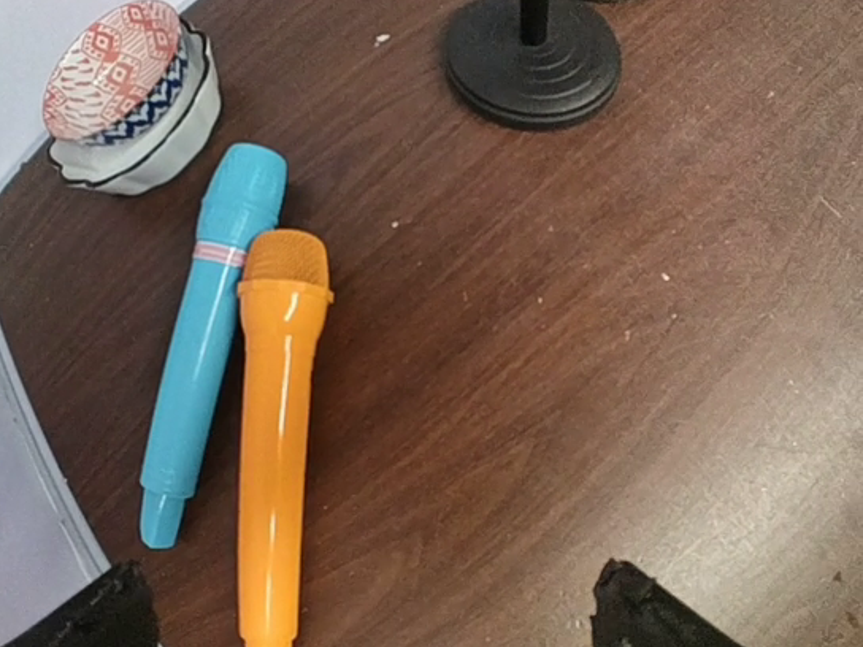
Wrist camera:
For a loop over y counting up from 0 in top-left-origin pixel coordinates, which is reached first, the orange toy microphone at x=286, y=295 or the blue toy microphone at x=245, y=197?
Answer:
the blue toy microphone
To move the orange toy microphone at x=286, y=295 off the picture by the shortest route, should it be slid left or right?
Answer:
left
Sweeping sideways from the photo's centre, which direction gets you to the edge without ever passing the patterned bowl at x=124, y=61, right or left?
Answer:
right
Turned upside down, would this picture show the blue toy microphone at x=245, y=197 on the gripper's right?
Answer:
yes
